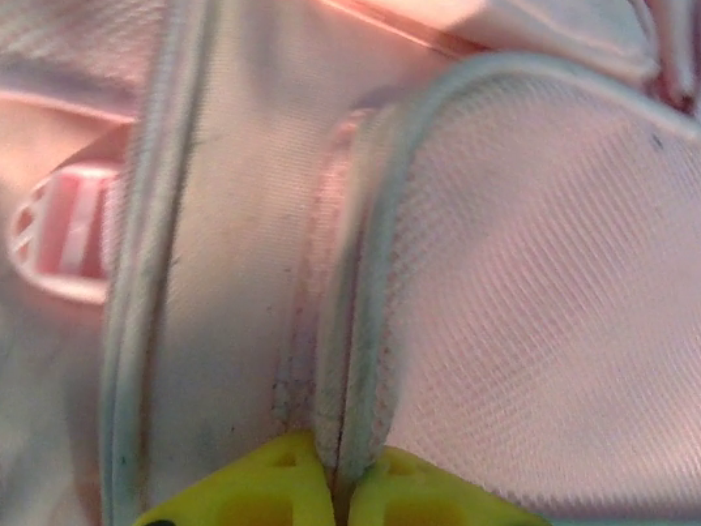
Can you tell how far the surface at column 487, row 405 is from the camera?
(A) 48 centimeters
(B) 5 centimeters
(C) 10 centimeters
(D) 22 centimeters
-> C
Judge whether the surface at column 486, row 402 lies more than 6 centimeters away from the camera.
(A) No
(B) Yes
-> B
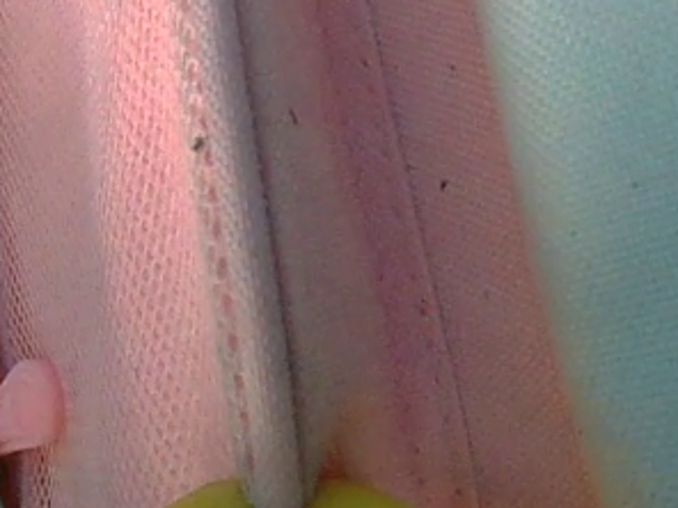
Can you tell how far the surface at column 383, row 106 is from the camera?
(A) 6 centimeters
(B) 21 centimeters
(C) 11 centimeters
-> C
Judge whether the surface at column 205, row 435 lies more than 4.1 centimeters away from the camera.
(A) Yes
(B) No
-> A
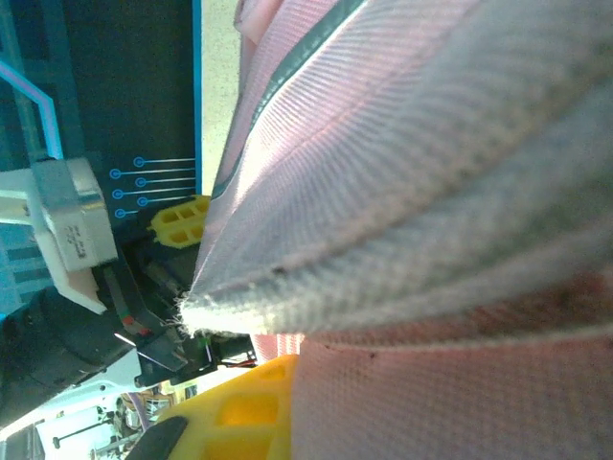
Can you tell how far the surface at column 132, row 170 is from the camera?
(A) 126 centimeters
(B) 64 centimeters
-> B
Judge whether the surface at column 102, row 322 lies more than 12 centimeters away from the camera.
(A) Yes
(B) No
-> A
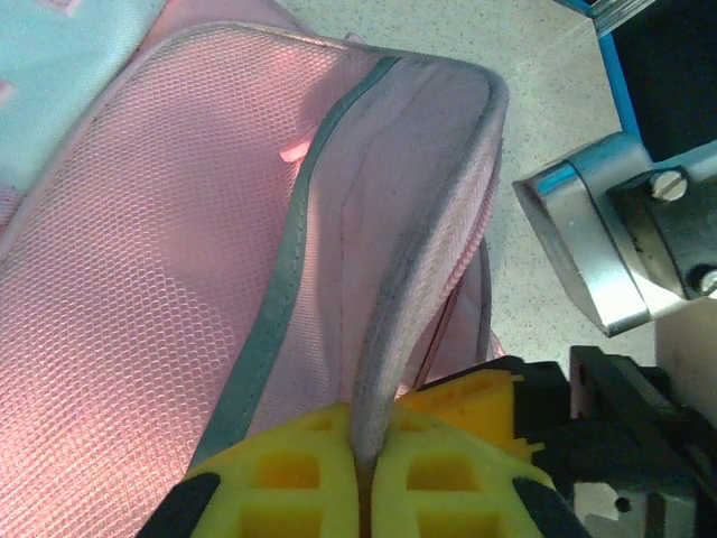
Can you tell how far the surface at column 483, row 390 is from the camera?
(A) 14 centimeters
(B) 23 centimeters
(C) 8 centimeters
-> A
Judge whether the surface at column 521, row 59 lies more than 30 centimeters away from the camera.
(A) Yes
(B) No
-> A
